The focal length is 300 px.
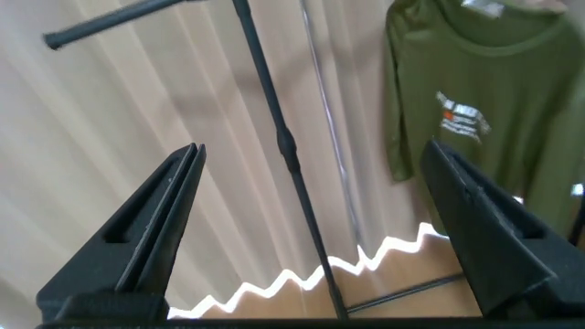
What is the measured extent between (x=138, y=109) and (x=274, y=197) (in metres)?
0.45

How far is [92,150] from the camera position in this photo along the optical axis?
0.77m

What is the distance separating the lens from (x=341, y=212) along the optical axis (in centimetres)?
98.6

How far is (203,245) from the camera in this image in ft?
3.38

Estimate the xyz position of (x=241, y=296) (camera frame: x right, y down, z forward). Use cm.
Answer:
(-20.5, 53.8, 121.4)

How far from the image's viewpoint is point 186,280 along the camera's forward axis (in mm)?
1134

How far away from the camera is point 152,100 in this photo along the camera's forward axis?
0.71 m

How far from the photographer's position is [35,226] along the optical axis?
890mm

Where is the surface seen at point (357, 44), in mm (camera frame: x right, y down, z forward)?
(156, -287, 699)

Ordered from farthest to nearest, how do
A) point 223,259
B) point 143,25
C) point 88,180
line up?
1. point 223,259
2. point 88,180
3. point 143,25

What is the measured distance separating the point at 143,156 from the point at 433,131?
2.363 feet

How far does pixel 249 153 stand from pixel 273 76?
223mm

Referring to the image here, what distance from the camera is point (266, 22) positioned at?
0.65 m

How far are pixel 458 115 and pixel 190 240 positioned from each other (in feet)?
2.87

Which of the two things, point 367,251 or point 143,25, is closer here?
point 143,25

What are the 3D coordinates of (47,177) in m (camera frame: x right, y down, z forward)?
(-0.664, 0.033, 0.797)

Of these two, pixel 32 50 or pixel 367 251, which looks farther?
pixel 367 251

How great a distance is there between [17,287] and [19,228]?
332 millimetres

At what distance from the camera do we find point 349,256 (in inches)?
44.08

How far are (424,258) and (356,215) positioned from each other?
1.187 ft

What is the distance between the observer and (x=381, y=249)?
1154mm

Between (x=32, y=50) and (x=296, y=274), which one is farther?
(x=296, y=274)

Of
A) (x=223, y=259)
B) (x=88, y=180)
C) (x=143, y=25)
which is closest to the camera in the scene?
(x=143, y=25)
